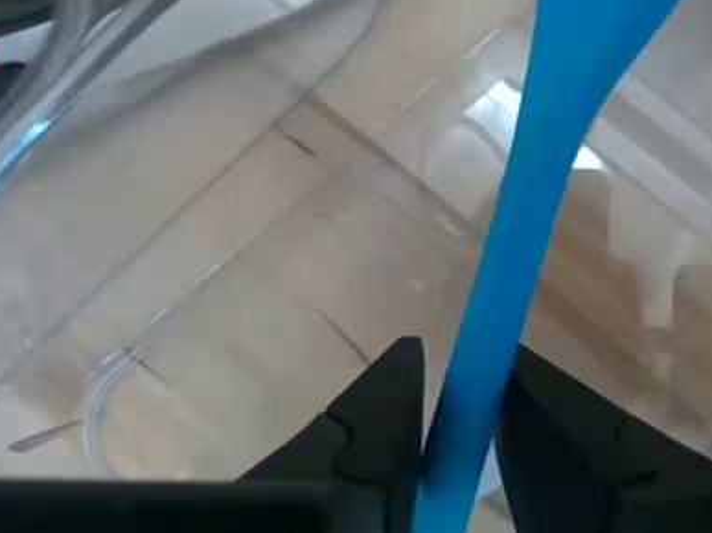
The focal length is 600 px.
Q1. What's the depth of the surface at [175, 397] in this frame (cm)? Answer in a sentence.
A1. Its depth is about 18.2 cm.

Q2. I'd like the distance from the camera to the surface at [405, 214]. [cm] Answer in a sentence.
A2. The depth is 15.7 cm.

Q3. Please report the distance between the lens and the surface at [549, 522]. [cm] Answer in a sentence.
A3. The camera is 7.4 cm from the surface at [549, 522].

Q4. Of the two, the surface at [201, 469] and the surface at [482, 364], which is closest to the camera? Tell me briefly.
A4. The surface at [482, 364].

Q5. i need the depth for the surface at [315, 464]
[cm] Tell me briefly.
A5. Approximately 6.3 cm.

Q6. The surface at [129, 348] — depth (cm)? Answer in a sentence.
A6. It's roughly 18.5 cm from the lens.

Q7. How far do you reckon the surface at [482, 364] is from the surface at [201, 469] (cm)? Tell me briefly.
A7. About 11.7 cm, straight-line.

